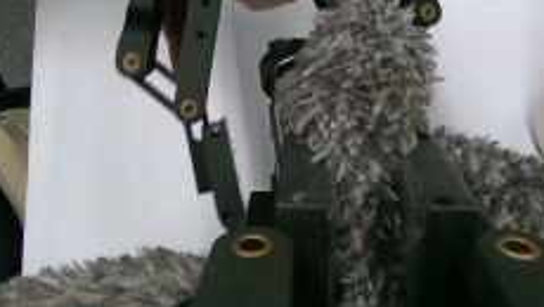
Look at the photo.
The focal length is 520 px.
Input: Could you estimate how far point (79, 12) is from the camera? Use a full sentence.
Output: From the lens, point (79, 12) is about 0.323 meters away.
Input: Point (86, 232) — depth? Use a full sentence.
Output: From where the picture was taken, point (86, 232) is about 0.263 meters away.
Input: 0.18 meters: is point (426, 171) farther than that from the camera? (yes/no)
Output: No.
